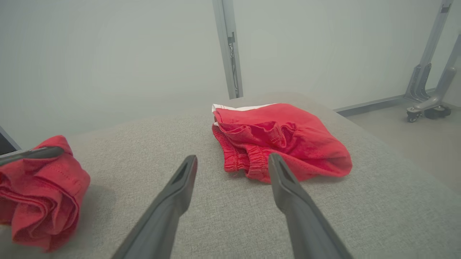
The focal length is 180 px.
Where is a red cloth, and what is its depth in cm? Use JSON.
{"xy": [276, 128], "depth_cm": 20.2}
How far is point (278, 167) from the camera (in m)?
0.094
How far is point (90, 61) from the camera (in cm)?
63.2
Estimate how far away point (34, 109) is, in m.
0.682
